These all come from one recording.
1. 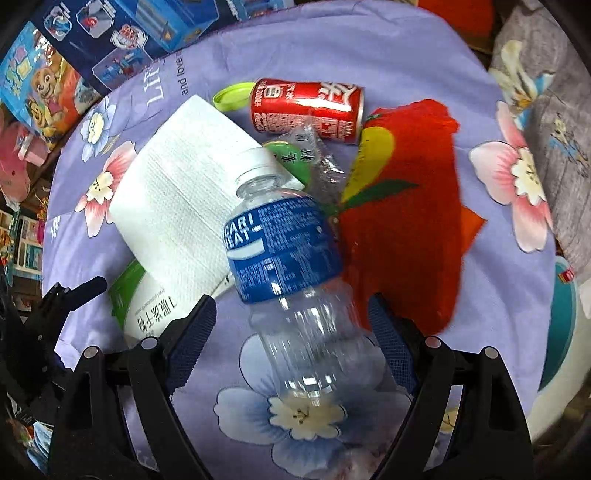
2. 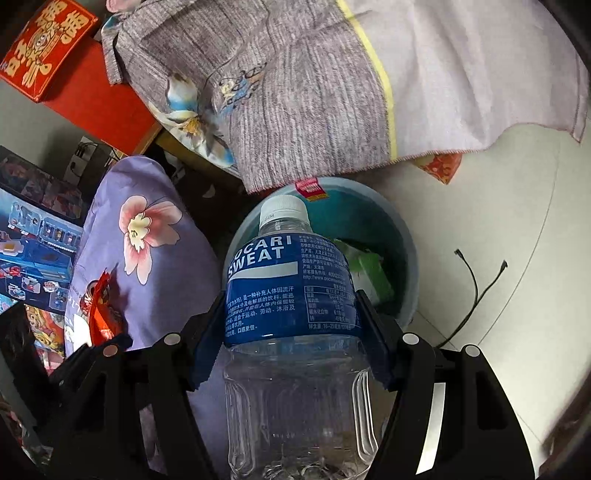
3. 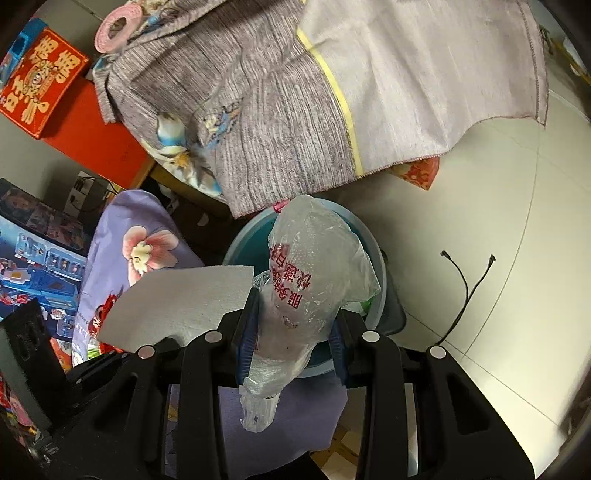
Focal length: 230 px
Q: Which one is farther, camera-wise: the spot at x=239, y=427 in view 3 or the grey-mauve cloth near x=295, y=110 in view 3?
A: The grey-mauve cloth near x=295, y=110 in view 3
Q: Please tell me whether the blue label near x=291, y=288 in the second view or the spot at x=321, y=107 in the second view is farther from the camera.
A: The spot at x=321, y=107 in the second view
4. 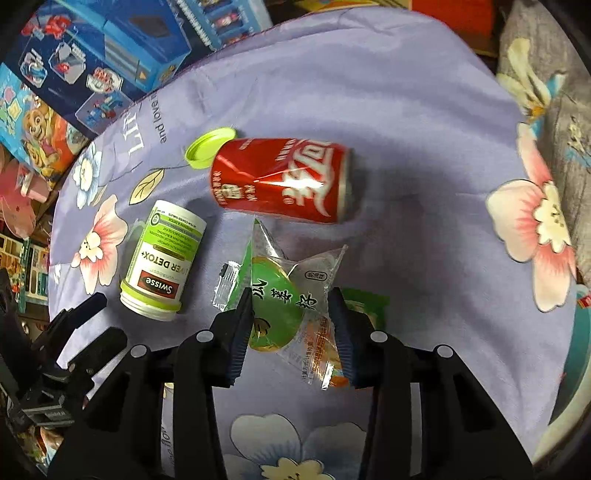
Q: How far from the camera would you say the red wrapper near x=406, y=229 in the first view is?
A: ~11.0 centimetres
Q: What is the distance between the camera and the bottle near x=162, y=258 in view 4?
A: ~14.6 centimetres
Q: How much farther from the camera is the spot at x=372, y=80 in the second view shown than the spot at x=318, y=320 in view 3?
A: 13.0 centimetres
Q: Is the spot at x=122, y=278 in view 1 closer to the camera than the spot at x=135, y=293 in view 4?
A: No
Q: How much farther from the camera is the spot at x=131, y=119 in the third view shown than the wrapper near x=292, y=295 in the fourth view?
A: 25.8 centimetres
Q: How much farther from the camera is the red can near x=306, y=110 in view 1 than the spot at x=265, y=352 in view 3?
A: 5.2 centimetres
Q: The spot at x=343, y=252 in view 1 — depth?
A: ~13.4 centimetres
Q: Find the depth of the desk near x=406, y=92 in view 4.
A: ~16.2 centimetres
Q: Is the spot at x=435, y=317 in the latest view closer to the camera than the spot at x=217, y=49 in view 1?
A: Yes
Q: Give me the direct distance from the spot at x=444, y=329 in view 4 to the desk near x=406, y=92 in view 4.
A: ~20.3 centimetres
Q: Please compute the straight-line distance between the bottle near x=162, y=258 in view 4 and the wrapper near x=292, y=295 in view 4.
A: ~10.3 centimetres
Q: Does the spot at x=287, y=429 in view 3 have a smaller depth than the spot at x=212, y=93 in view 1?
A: Yes
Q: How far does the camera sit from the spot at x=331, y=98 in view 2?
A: ~24.3 centimetres
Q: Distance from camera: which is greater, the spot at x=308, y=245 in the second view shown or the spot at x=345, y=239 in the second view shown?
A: The spot at x=345, y=239 in the second view shown
